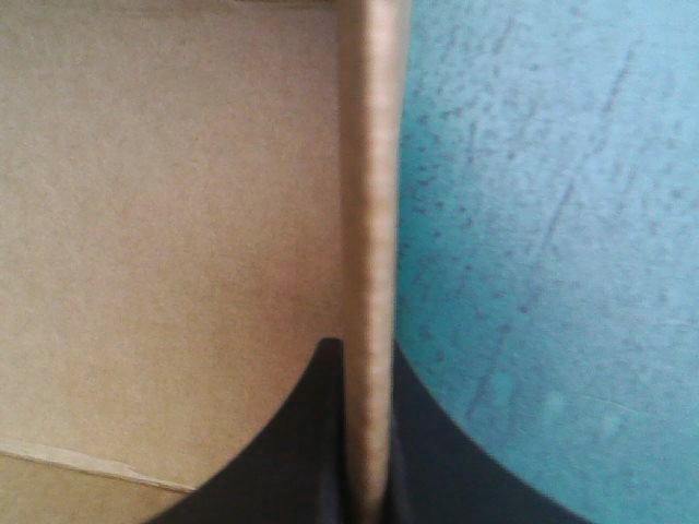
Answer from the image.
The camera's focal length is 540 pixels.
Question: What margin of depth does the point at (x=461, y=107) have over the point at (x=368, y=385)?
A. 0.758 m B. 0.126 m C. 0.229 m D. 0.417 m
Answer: B

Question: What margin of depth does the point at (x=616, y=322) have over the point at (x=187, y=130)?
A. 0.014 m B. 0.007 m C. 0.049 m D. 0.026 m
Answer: C

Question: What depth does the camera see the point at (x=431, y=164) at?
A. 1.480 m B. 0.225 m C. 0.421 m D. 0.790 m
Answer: B

